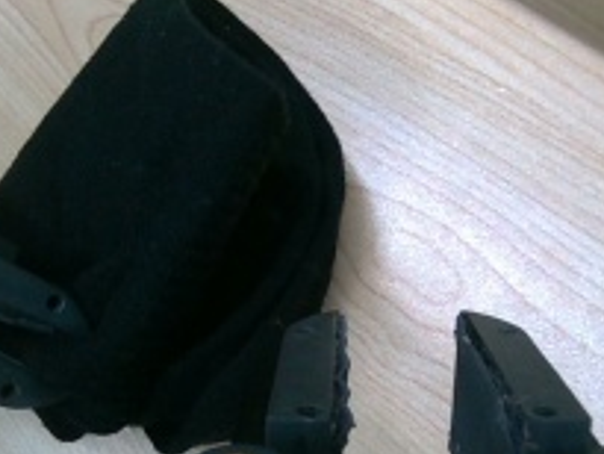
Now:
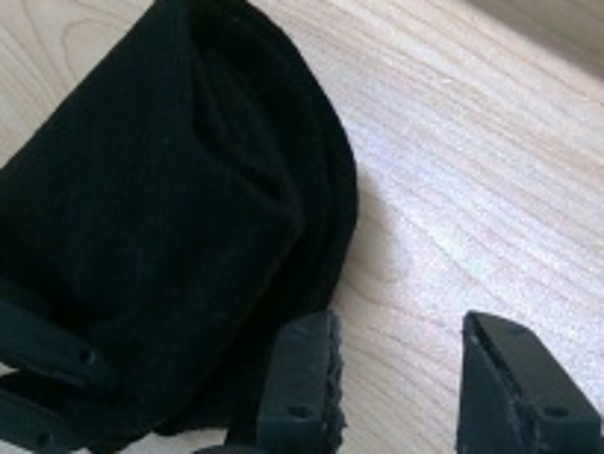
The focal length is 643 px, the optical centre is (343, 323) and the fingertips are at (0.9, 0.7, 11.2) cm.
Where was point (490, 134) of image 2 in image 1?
[550, 149]
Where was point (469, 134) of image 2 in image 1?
[527, 148]
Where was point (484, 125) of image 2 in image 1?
[543, 140]
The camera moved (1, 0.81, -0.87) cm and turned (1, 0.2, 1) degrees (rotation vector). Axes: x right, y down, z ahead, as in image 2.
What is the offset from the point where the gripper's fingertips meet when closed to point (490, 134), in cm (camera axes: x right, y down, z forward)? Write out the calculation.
Same point in image 1: (550, 149)
Lens distortion: small
Corrected for the turn = (550, 149) rotated by (-1, -0.2, -1) degrees = (544, 158)
Parallax in x = 544 − 490 = 54 px
Pixels from centre = 544 − 343 = 201 px
Depth = (focal length × move right − pixels from centre × move ahead) / parallax = (643 × 1 − 201 × (-0.87)) / 54 = (643 − (-174.87)) / 54 = 817.87 / 54 = 15.1 cm
Right of the camera = (x − centre x) × depth / focal length = (490 − 343) × 15.1 / 643 = 3.5 cm
Down from the camera = (y − centre y) × depth / focal length = (134 − 323) × 15.1 / 643 = -4.4 cm
Offset = (right, down, depth) − fingertips = (3.5, -4.4, 15.1) − (0.9, 0.7, 11.2) = (2.6, -5.1, 3.9) cm
Between the fingers? no
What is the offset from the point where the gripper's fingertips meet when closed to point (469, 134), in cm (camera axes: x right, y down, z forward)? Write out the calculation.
Same point in image 1: (527, 148)
Lens distortion: small
Corrected for the turn = (527, 148) rotated by (-1, -0.2, -1) degrees = (521, 157)
Parallax in x = 521 − 469 = 52 px
Pixels from centre = 521 − 343 = 178 px
Depth = (focal length × move right − pixels from centre × move ahead) / parallax = (643 × 1 − 178 × (-0.87)) / 52 = (643 − (-154.86)) / 52 = 797.86 / 52 = 15.3 cm
Right of the camera = (x − centre x) × depth / focal length = (469 − 343) × 15.3 / 643 = 3.0 cm
Down from the camera = (y − centre y) × depth / focal length = (134 − 323) × 15.3 / 643 = -4.5 cm
Offset = (right, down, depth) − fingertips = (3.0, -4.5, 15.3) − (0.9, 0.7, 11.2) = (2.1, -5.2, 4.1) cm
Between the fingers? no
